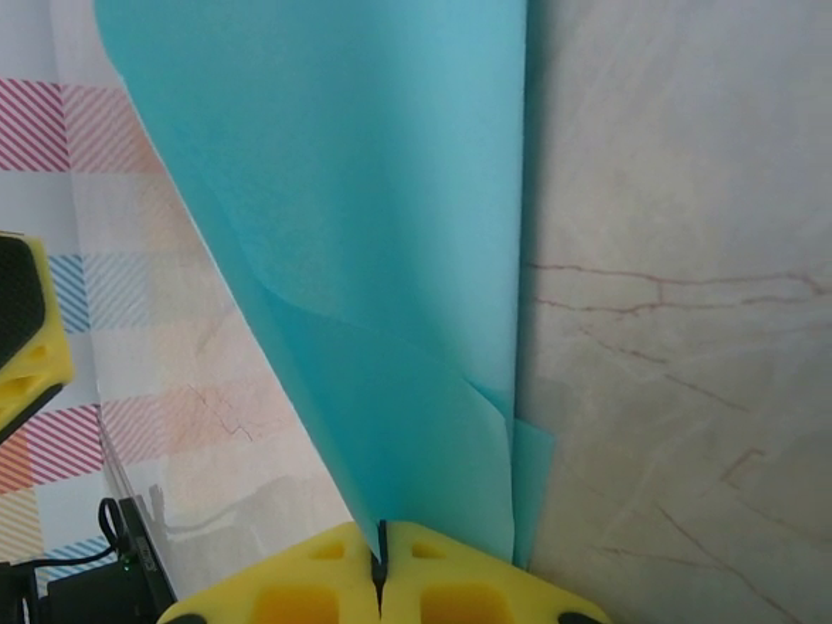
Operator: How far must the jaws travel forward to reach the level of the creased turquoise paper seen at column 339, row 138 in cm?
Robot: 1.7 cm
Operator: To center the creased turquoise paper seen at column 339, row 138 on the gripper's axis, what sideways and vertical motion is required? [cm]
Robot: 0.6 cm left / 6.3 cm up
